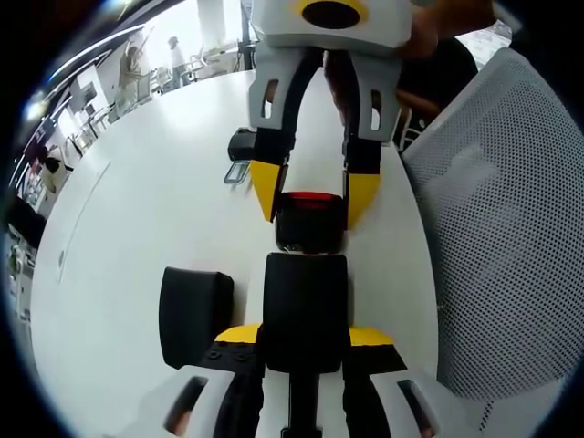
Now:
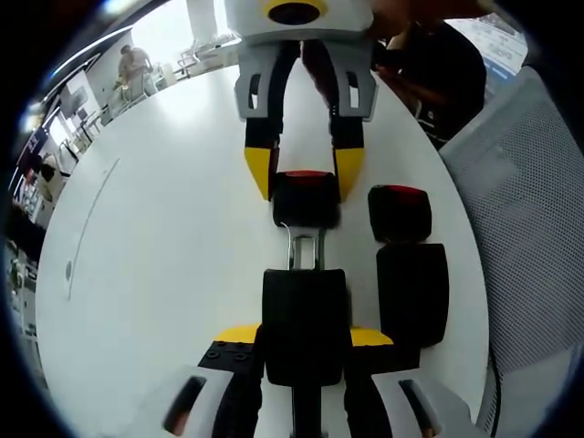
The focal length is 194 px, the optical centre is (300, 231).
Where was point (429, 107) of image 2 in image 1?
[420, 115]
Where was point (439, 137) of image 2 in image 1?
hidden
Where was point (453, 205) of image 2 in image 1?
[405, 211]
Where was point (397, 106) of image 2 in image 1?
hidden
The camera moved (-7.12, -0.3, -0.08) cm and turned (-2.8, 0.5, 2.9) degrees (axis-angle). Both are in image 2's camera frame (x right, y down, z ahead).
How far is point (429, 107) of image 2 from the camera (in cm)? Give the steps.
Same point in image 1: (420, 115)
Lens distortion: too large to triangulate
Depth by eye: about 49.1 cm
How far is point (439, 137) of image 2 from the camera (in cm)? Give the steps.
Same point in image 1: hidden, so can't triangulate
Depth by eye: about 54.3 cm
